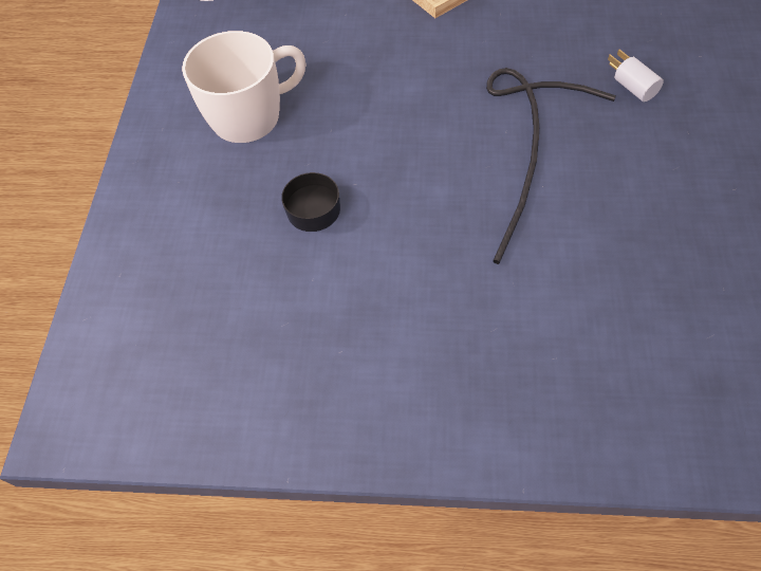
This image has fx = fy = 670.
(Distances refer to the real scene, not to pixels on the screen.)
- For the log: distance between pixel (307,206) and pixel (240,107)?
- 0.11 meters.
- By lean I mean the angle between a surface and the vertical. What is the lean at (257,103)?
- 2 deg.
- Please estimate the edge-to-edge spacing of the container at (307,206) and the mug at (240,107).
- 0.08 meters.
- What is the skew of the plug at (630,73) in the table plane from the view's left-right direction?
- 57 deg.
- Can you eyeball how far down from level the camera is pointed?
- 60 deg.
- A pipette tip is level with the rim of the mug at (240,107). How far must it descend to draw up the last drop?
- 0.07 meters.
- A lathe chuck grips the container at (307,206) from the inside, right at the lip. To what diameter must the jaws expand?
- 0.05 meters.
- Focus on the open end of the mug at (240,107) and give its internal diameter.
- 0.08 meters.
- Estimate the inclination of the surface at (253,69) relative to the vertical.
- 7 deg.
